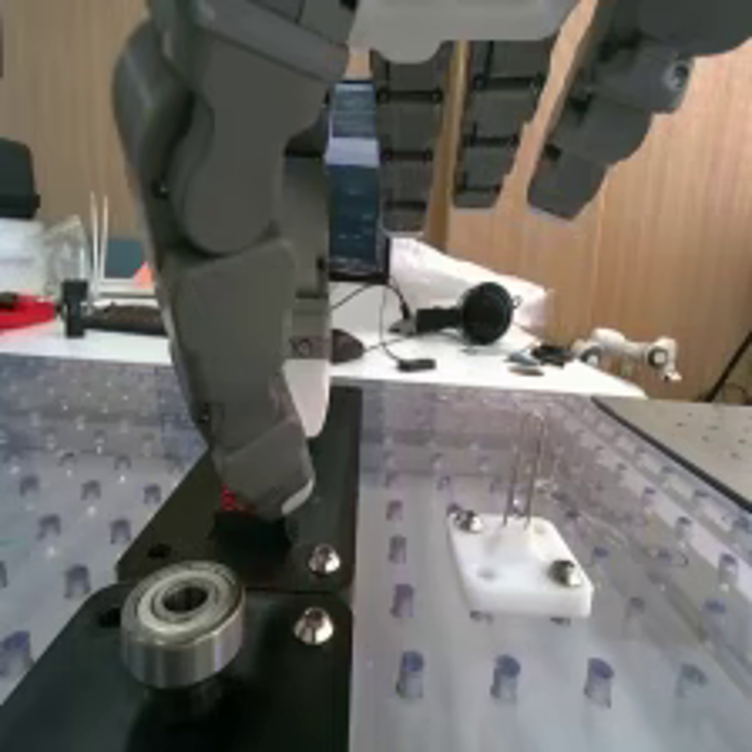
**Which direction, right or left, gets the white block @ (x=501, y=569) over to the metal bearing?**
left

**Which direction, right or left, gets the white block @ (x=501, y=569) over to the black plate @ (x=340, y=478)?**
left

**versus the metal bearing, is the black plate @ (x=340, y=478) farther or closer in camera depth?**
farther

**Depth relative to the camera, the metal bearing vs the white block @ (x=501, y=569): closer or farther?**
closer

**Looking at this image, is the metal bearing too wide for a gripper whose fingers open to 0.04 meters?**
no

